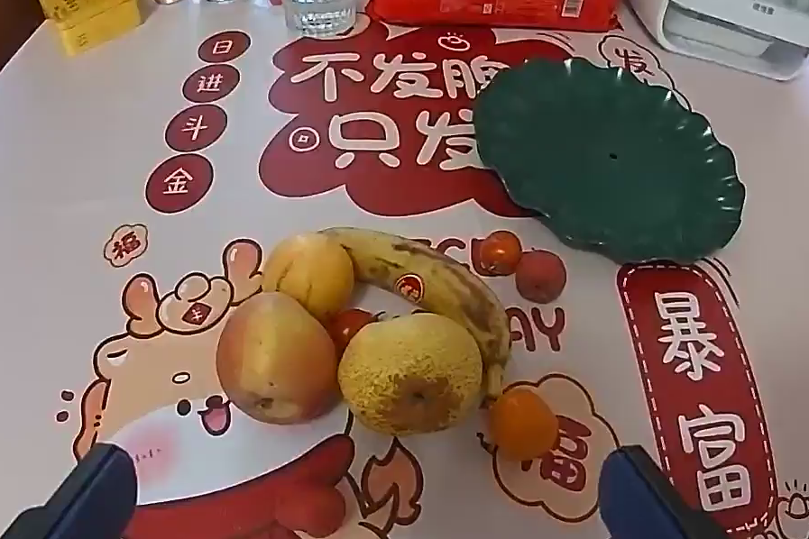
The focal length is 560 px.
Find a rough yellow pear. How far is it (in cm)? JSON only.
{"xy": [411, 372], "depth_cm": 25.6}
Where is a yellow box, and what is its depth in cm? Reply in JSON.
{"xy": [91, 5], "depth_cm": 51.6}
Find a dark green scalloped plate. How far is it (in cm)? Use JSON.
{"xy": [632, 177], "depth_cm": 40.7}
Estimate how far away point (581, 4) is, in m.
0.51
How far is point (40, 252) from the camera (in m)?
0.38
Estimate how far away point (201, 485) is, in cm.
28.7
